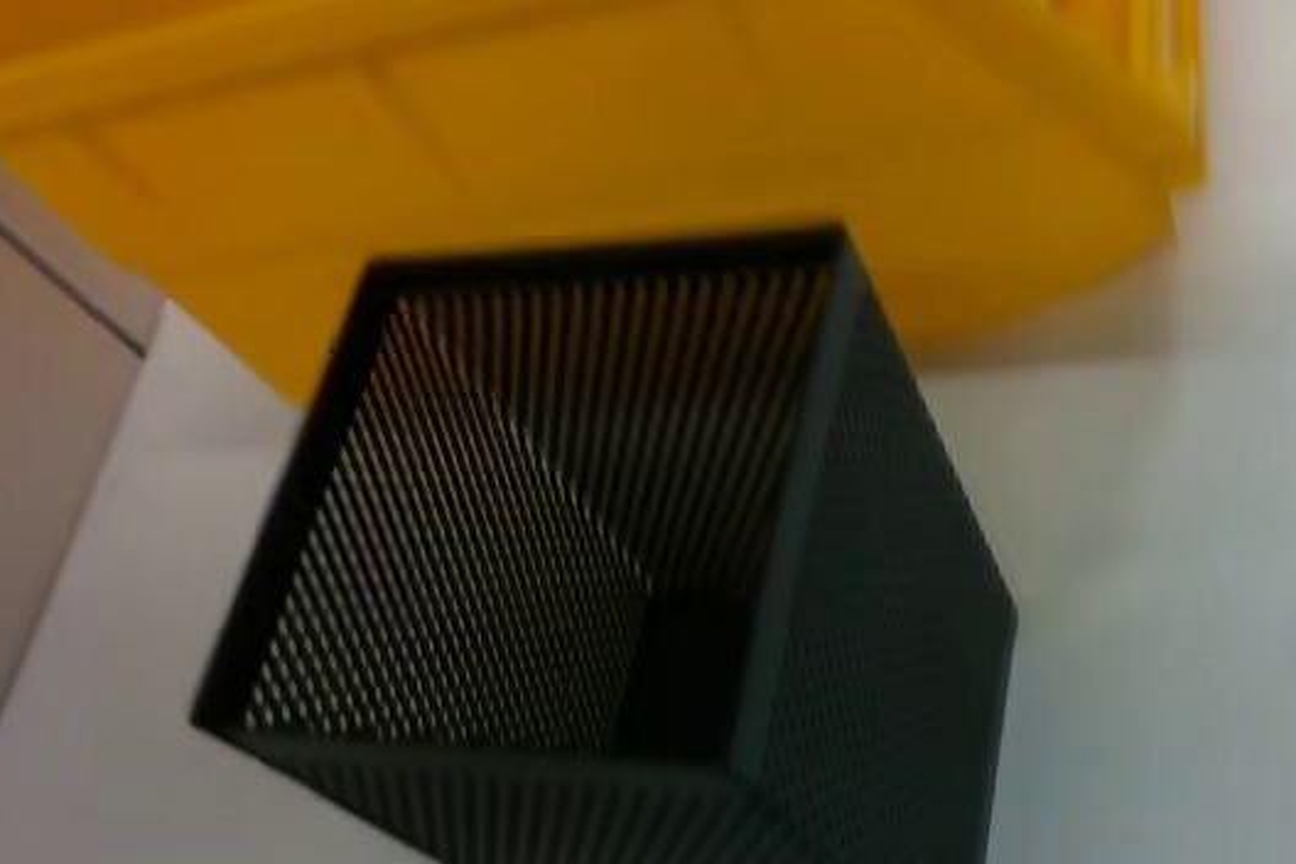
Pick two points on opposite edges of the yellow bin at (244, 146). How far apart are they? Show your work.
Actual size ≈ 20.4 cm
Opposite edges: (47, 200), (1167, 200)
Size in pixels = 1167 − 47 = 1120 px
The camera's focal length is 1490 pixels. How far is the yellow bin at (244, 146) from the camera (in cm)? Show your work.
Distance from the camera = focal length × actual size / size in pixels = 1490 × 20.4 / 1120 = 27.1 cm
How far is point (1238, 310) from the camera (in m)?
0.278
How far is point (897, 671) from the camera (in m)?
0.200
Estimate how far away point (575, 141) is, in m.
0.253
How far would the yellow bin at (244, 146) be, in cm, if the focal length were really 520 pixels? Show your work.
Distance from the camera = focal length × actual size / size in pixels = 520 × 20.4 / 1120 = 9.5 cm
